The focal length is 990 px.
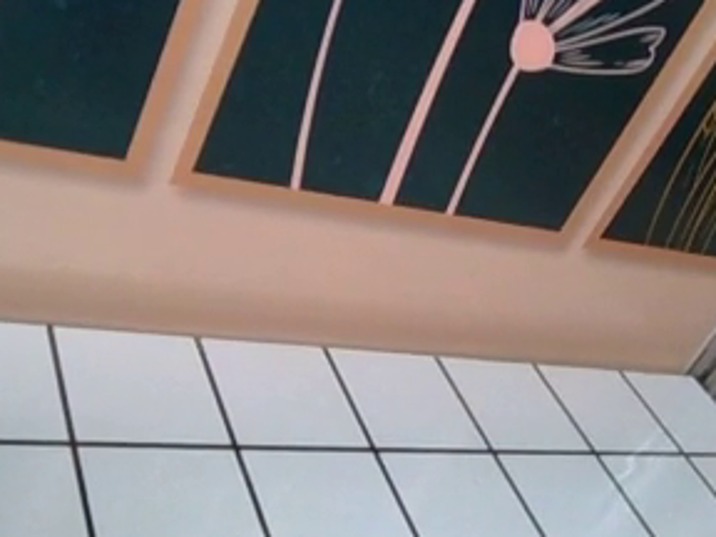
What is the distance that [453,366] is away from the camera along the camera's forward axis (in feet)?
2.503

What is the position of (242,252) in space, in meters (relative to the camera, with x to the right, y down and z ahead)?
(-0.078, -0.011, 0.658)

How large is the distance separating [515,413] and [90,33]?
41.9 cm

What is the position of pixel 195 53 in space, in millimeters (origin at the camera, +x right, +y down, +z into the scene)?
(-93, -122, 555)

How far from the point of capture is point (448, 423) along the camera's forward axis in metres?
0.701

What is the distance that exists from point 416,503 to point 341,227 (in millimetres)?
192

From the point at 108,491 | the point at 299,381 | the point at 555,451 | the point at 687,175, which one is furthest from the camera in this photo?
the point at 687,175

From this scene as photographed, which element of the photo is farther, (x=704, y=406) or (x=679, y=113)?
(x=704, y=406)

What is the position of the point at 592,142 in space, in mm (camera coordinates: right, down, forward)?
(170, -91, 720)

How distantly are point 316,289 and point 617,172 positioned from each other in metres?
0.246

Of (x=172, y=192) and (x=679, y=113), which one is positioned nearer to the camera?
(x=172, y=192)

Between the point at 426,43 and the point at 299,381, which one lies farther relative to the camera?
the point at 299,381

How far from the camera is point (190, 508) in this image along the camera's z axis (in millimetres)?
538

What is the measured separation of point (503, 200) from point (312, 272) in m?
0.151

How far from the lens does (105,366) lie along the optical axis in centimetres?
59.9

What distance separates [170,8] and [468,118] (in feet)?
0.730

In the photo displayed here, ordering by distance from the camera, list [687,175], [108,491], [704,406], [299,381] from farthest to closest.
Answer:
[704,406], [687,175], [299,381], [108,491]

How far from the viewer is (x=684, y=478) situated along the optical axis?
0.775m

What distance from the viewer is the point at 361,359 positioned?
722 millimetres

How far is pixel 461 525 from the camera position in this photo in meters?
0.621

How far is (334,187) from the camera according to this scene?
0.655 meters

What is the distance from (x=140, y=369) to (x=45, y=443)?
0.093m

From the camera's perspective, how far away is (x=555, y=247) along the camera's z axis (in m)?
0.776
